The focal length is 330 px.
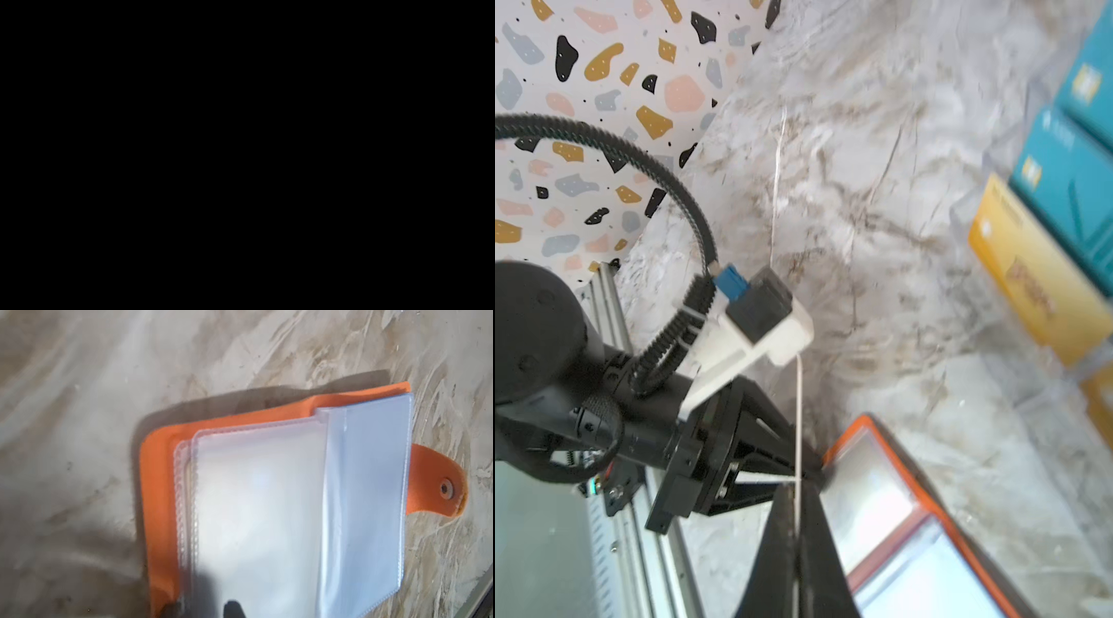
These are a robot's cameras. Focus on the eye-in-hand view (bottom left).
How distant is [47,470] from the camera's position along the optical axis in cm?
6.8

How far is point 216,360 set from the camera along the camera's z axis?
0.097m

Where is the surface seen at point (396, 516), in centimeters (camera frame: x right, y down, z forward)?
(6.9, 2.2, 16.9)

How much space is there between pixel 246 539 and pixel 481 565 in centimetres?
39.9

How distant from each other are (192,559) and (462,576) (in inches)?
13.57

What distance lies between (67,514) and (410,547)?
0.747 ft

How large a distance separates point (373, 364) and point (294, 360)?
60mm

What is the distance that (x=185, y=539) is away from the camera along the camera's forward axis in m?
0.090

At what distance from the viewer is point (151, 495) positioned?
8.6 centimetres

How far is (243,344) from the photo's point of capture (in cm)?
10.3

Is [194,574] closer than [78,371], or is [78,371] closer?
[78,371]

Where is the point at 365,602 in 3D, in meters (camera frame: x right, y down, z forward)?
(0.053, 0.059, 0.165)

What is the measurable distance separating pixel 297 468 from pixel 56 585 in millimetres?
77

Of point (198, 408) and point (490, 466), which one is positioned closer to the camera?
point (198, 408)

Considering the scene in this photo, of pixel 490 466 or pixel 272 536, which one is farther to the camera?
pixel 490 466

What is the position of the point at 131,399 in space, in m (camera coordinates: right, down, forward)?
(-0.030, -0.015, 0.080)

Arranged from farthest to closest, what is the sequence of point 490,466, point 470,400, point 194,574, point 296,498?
point 490,466 → point 470,400 → point 296,498 → point 194,574

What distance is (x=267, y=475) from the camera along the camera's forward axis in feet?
0.339

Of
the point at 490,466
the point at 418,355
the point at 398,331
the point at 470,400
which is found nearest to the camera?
the point at 398,331

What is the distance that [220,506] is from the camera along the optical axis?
94 mm

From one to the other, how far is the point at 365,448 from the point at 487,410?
248mm

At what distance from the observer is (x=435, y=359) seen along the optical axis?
21.9cm

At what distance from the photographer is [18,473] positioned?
64 millimetres
